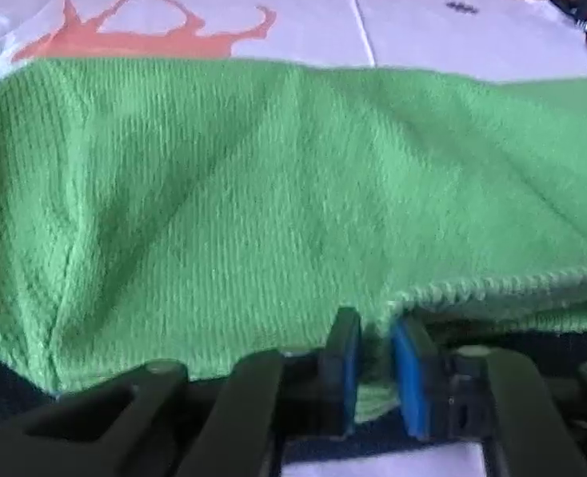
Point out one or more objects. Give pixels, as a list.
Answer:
- green cloth (290, 187)

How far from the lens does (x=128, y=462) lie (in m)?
0.071

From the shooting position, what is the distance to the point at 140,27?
372 mm

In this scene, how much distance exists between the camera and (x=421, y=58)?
398 millimetres

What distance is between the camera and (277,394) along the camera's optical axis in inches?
3.44

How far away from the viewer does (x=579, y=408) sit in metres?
0.080

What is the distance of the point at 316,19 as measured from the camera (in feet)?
1.388

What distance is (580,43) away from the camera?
0.484m

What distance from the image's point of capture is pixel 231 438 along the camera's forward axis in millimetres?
75

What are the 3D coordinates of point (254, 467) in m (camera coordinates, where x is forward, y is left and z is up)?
(0.069, 0.005, -0.028)
